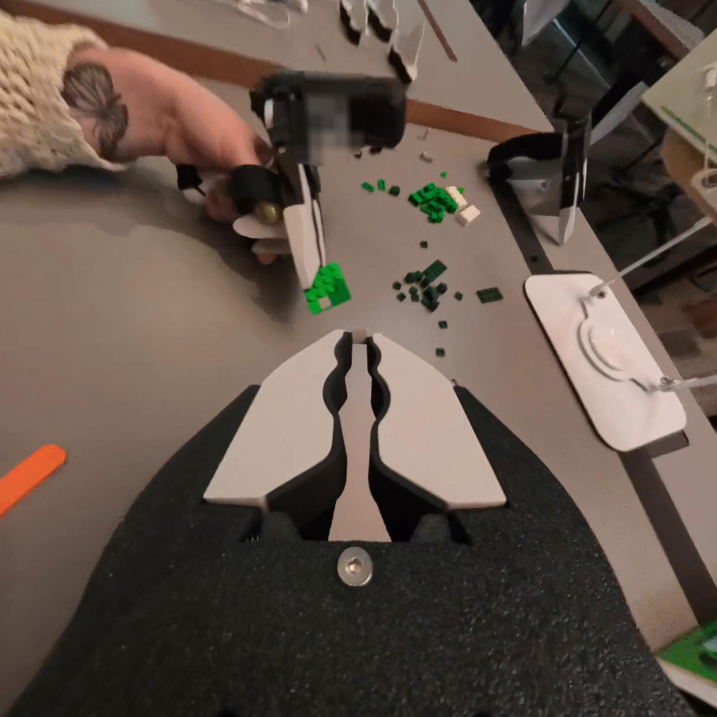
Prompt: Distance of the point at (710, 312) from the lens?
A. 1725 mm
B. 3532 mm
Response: A

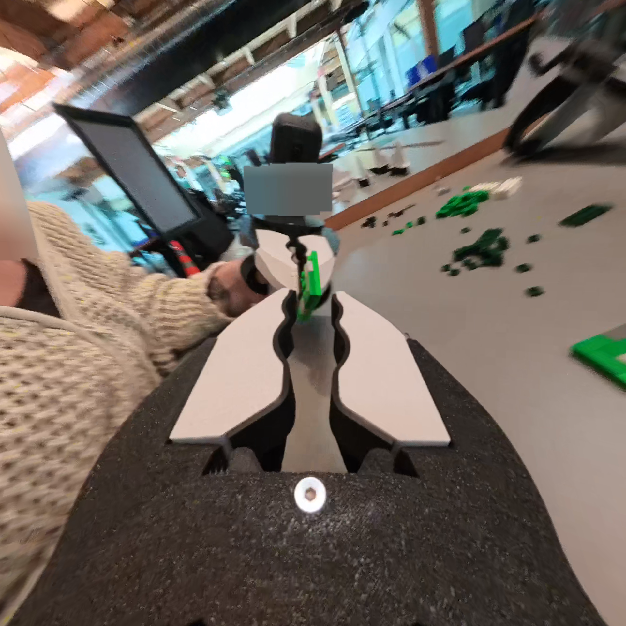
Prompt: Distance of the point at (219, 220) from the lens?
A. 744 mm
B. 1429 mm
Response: B

